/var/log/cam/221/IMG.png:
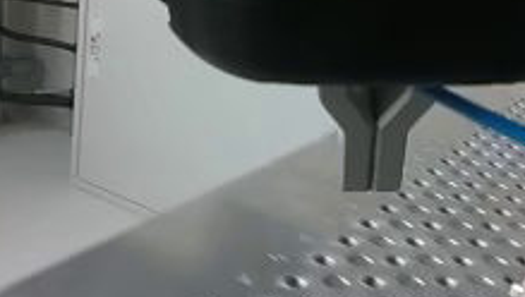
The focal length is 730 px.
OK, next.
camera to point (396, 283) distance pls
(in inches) About 9.9 inches.
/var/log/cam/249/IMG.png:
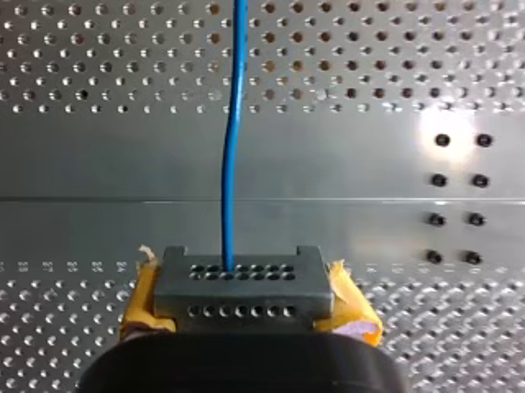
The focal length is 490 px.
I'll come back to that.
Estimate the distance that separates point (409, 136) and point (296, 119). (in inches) About 3.4 inches.
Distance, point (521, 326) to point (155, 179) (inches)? About 12.4 inches.
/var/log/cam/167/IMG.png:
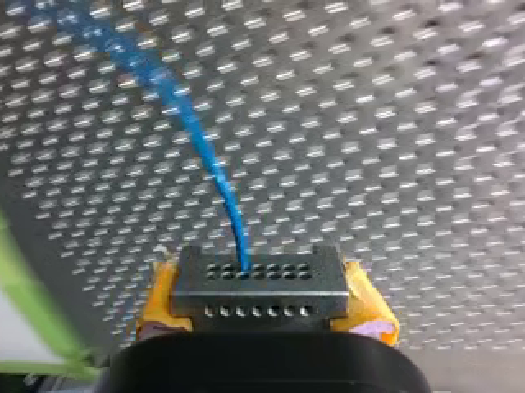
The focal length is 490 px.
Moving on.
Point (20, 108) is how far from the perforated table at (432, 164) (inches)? About 9.9 inches.
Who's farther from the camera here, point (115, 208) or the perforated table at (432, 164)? Point (115, 208).
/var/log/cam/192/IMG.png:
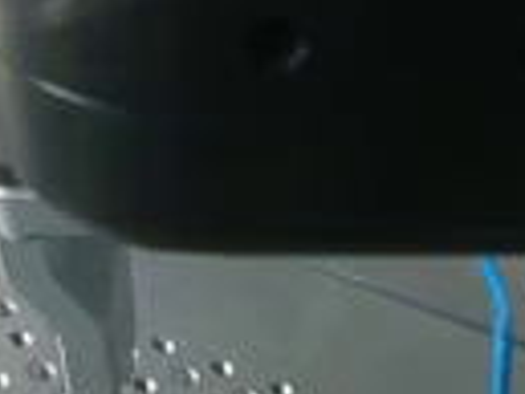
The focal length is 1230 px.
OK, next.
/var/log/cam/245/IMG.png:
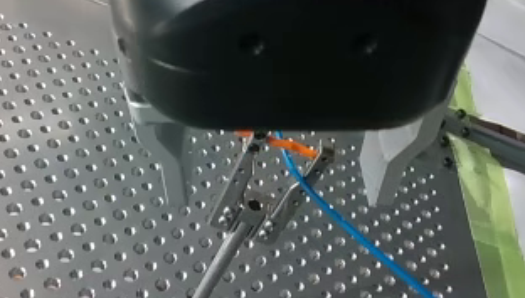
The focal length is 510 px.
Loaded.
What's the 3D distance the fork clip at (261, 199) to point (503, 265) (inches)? About 11.9 inches.
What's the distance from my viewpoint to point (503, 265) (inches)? About 17.1 inches.
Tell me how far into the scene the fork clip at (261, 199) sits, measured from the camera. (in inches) About 8.7 inches.
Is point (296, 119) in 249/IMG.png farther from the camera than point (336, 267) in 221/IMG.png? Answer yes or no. Yes.
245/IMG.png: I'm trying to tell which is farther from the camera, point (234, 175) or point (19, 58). Point (19, 58).
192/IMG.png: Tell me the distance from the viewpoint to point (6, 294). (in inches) About 15.2 inches.
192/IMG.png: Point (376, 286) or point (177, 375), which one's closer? Point (177, 375).
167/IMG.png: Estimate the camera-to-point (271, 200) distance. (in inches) About 12.7 inches.
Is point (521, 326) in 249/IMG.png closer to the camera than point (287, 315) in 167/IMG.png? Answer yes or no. No.
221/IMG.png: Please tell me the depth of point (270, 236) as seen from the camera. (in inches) About 10.7 inches.
